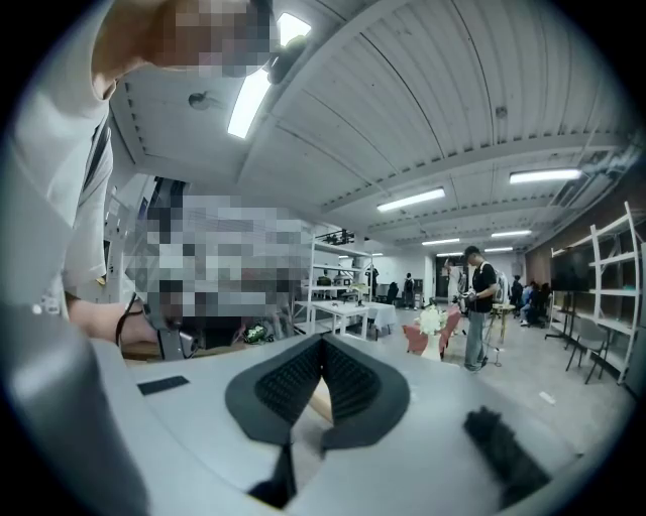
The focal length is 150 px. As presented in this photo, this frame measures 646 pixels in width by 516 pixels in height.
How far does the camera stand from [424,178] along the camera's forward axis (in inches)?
76.18

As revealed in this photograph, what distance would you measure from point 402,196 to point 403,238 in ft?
10.988

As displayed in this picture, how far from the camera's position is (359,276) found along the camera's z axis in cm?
437.9

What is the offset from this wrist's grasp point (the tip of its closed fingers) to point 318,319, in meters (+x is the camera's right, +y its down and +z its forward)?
(-0.174, 1.491, 3.545)

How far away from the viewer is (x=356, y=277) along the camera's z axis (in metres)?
4.409

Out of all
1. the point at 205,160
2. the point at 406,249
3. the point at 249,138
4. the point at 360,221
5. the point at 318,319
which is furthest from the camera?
the point at 406,249

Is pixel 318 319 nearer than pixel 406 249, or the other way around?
pixel 318 319

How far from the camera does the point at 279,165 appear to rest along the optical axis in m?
2.229

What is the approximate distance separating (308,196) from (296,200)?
1.006 ft

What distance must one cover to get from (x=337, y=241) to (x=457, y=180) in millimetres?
5976

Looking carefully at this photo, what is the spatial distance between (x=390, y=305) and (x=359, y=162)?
2914mm

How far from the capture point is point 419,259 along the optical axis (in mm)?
5736

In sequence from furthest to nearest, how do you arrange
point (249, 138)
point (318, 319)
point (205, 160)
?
point (318, 319)
point (205, 160)
point (249, 138)

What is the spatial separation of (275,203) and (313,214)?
991 mm

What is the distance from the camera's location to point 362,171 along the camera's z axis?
2167mm

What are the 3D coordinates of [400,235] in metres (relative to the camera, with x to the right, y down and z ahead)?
(2.906, -0.916, 5.526)

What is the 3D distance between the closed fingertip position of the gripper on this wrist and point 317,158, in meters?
2.529

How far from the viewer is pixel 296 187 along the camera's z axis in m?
2.901

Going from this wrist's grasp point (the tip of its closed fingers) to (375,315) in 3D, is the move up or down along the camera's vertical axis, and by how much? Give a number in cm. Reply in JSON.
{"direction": "down", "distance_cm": 108.5}

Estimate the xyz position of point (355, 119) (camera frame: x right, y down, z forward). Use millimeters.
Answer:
(348, -1616, 1370)

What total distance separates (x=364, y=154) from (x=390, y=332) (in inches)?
143.74

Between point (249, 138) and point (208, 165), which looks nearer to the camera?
point (249, 138)

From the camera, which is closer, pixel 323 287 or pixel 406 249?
pixel 323 287

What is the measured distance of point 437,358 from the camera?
50.6cm

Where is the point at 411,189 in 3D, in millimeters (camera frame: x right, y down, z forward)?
(1689, -1361, 2610)

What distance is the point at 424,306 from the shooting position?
19.197ft

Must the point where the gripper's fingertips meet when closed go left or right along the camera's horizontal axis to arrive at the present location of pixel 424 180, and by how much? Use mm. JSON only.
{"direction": "right", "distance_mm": 1783}
